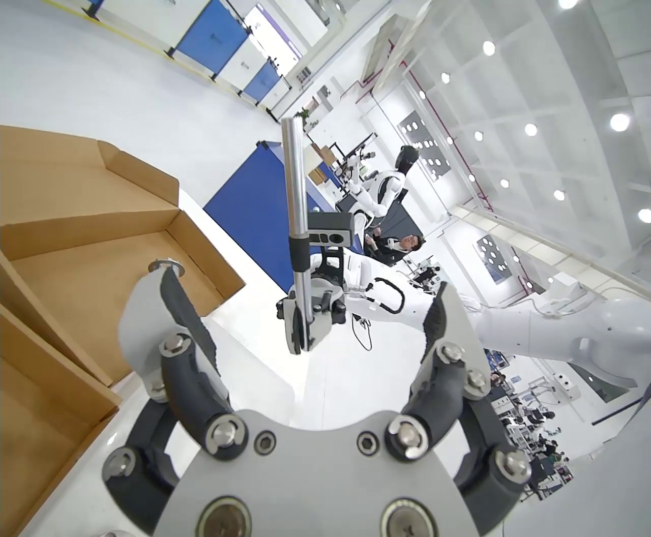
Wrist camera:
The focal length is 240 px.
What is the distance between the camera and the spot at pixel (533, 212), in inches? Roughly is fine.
About 219 in.

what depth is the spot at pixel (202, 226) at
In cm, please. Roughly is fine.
Roughly 64 cm from the viewpoint.

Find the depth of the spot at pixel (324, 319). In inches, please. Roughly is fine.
I'd estimate 11 in.

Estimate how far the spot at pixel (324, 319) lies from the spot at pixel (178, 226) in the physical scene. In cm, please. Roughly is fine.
roughly 41 cm

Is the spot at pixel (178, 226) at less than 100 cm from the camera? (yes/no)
yes

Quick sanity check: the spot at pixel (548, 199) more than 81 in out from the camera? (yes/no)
yes

